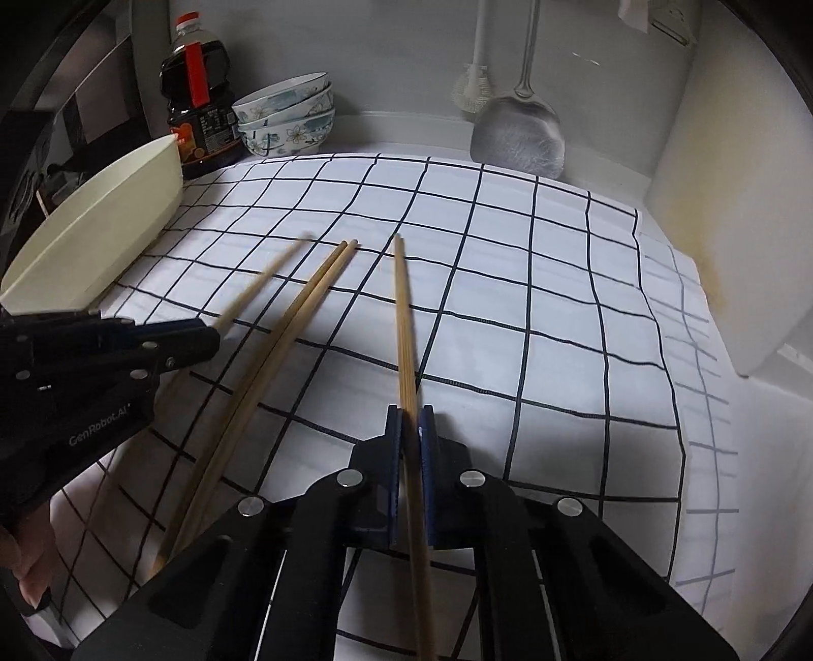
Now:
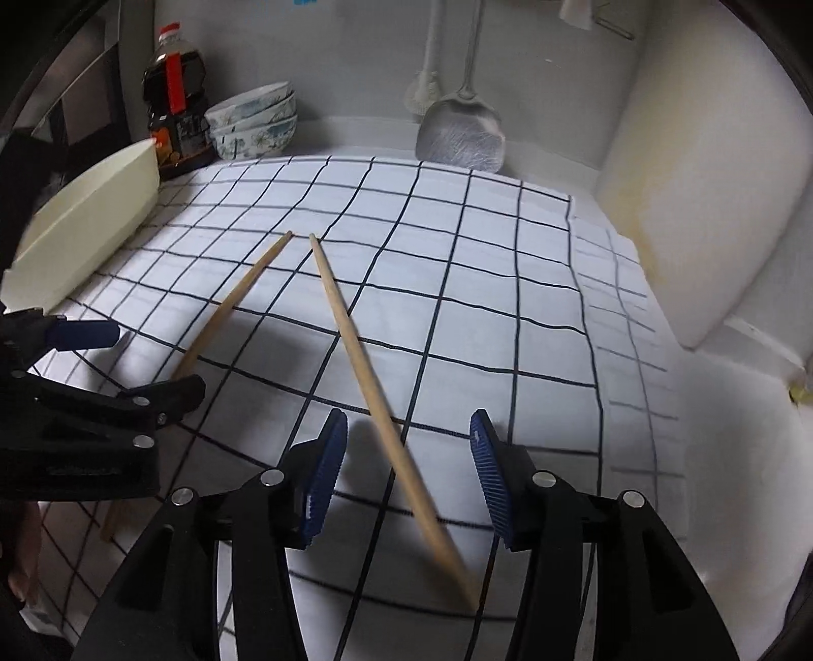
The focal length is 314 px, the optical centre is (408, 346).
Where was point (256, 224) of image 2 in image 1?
[301, 232]
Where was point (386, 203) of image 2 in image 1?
[449, 211]
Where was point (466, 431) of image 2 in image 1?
[563, 486]
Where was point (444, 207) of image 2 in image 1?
[513, 218]
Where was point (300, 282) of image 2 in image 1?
[364, 307]
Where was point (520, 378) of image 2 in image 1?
[611, 423]
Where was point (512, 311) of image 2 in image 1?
[599, 347]
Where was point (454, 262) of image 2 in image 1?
[533, 286]
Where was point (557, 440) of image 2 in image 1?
[644, 488]
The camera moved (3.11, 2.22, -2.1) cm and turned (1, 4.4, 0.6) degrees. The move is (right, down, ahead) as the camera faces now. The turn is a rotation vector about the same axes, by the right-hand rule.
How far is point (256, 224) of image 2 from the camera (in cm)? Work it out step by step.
Match in image 1: (301, 232)
Lens distortion: too large to triangulate
Depth ≈ 22.3 cm
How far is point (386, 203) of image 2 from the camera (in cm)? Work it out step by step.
Match in image 1: (449, 211)
Lens distortion: too large to triangulate
Depth ≈ 24.3 cm
